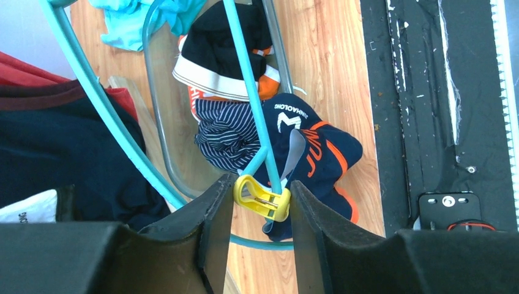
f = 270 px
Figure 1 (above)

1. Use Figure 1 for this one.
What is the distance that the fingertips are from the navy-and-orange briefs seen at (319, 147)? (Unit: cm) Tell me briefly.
I'd put it at 9.7 cm.
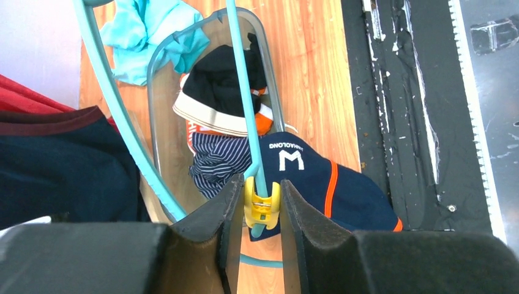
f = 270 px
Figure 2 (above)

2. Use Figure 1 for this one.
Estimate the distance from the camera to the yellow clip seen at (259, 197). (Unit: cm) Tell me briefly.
About 14.5 cm from the camera.
